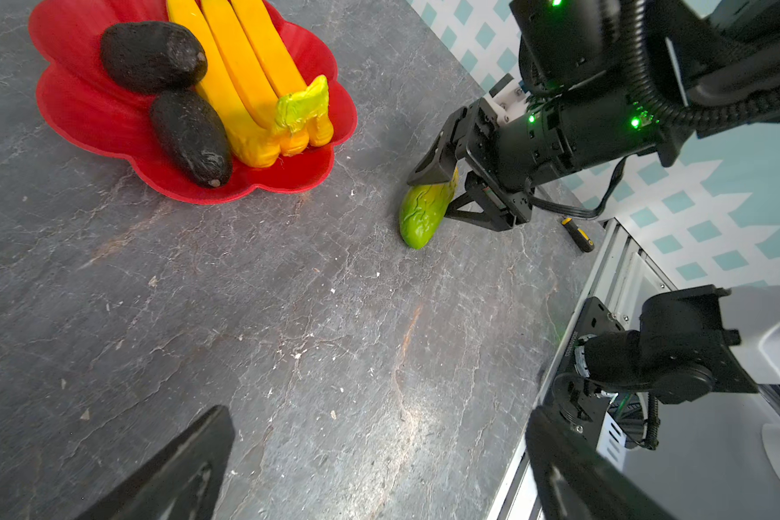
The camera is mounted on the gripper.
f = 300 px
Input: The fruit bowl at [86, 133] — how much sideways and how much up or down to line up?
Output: 21.0 cm to the left / 6.6 cm up
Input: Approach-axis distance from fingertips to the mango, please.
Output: 25.0 cm
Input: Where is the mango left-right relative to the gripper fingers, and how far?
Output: 5.6 cm to the right
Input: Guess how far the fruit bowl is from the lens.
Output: 21.7 cm
